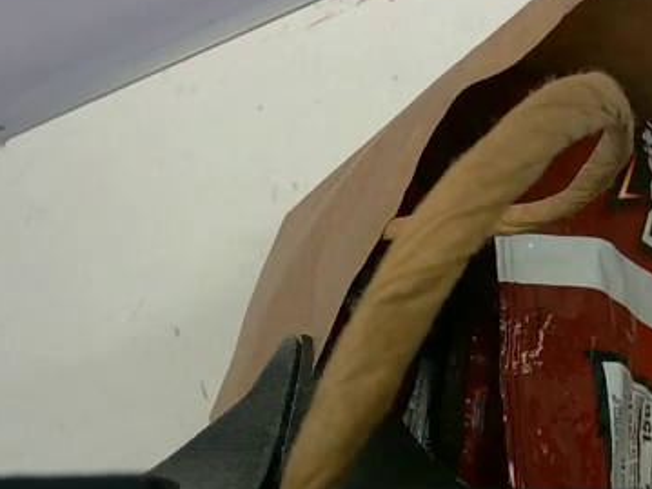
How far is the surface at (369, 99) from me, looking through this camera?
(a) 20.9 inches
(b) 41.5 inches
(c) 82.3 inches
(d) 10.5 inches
a
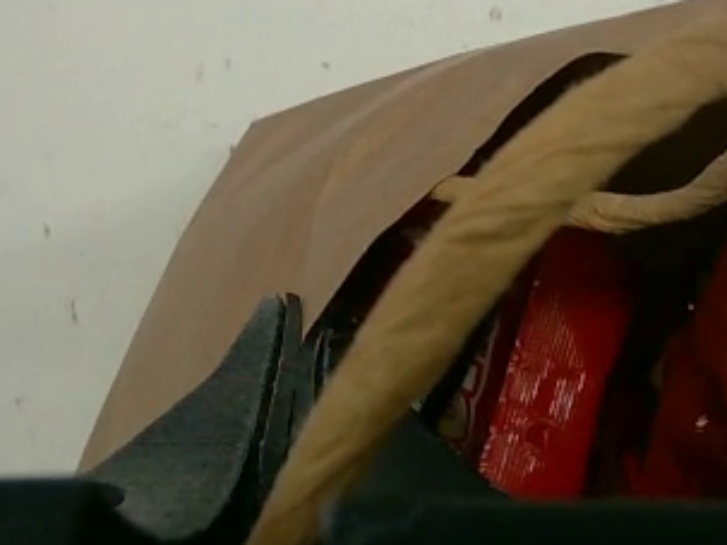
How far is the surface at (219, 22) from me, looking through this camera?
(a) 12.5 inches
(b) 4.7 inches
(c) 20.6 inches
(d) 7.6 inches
c
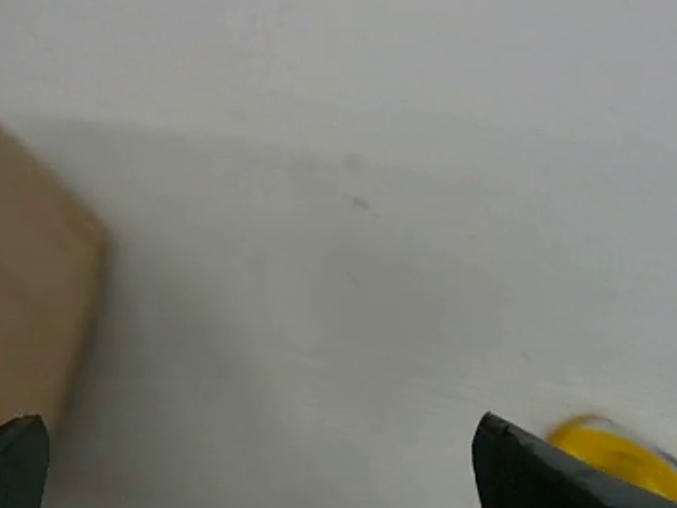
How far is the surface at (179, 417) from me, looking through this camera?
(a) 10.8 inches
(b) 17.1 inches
b
